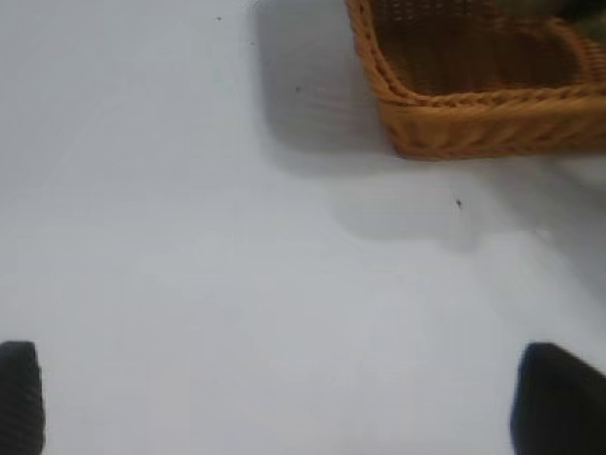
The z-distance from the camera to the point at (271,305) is 38 cm.
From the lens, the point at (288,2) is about 55 cm away.
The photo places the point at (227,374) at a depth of 36 cm.
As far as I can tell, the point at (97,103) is 47 cm from the camera.
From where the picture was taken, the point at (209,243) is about 41 cm away.
